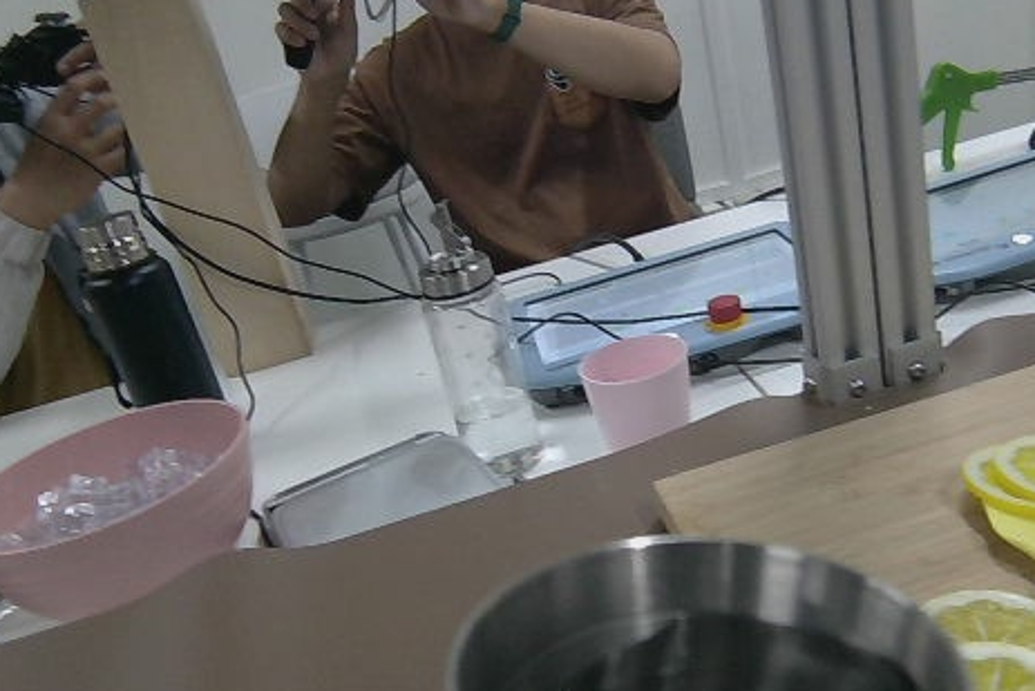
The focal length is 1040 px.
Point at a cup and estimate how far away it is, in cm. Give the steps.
Location: (635, 374)
Edge pixels: (591, 403), (686, 371)
Apparent span = sqrt((686 - 591)^2 + (403 - 371)^2) = 100 px
True span: about 6.8 cm
Distance from the camera = focal length * true span / apparent span = 1040 * 6.8 / 100 = 70.7 cm
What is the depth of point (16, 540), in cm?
70.1
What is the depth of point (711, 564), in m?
0.263
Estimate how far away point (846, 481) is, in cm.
45.0
